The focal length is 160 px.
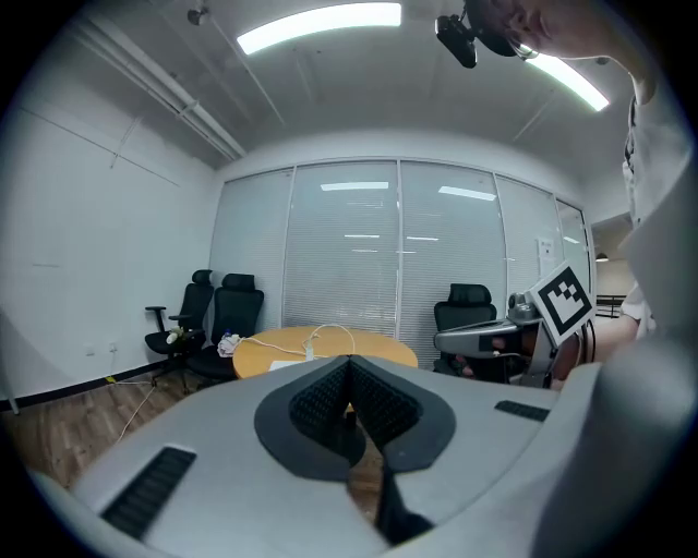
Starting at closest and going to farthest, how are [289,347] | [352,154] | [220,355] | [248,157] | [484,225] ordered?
[289,347], [220,355], [484,225], [352,154], [248,157]

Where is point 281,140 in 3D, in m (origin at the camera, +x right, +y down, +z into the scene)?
(-0.814, -1.672, 1.594)

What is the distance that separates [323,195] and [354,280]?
0.867 m

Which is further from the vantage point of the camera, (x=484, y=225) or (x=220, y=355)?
(x=484, y=225)

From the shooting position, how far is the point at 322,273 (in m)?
1.427

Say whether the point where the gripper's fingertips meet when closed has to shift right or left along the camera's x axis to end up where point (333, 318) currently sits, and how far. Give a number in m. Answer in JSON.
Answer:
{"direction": "left", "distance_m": 0.139}

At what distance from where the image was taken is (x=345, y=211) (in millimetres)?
1430

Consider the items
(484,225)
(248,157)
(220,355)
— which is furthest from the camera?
(248,157)

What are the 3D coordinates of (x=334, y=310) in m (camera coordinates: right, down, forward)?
(-0.121, 0.295, 1.394)

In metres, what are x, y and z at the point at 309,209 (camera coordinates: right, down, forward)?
(-0.373, -0.632, 1.482)

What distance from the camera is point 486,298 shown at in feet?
3.252

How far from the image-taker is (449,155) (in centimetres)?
131.5

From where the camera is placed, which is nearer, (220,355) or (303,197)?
(220,355)

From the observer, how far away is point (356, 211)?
4.645 ft

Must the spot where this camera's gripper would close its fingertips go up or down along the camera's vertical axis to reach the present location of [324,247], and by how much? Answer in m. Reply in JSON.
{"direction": "up", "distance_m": 0.303}

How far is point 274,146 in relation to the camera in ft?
5.254

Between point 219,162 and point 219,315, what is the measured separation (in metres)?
2.122

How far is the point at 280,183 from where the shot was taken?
5.084ft

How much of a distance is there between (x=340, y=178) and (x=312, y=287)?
1.080 metres

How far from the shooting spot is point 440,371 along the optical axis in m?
0.773

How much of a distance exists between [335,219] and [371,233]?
352 millimetres

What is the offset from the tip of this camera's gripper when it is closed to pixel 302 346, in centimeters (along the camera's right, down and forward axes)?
(-26.4, 34.1, 75.3)

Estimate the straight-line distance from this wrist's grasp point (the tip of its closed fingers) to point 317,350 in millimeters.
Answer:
812

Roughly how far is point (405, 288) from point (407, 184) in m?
0.954

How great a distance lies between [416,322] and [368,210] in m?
1.049

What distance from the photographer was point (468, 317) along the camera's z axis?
3.403 ft

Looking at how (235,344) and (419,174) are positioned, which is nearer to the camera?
(235,344)
